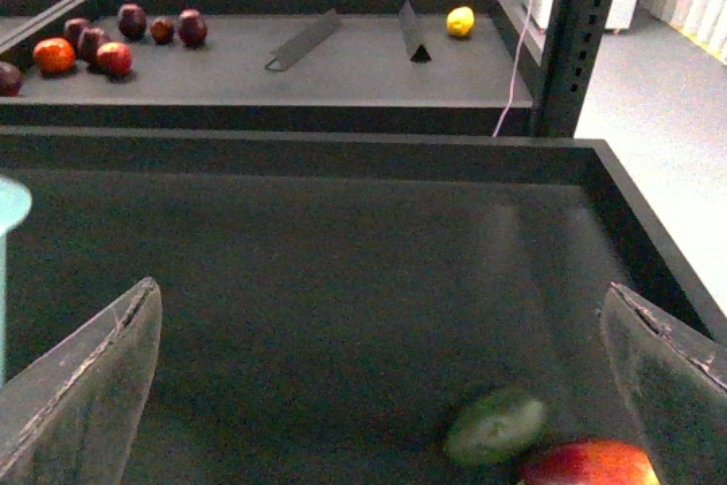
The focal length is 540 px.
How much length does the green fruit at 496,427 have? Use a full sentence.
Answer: In the real world, the longest dimension of the green fruit at 496,427 is about 9.8 centimeters.
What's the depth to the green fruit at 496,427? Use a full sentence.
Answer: The camera depth at the green fruit at 496,427 is 45.5 centimeters.
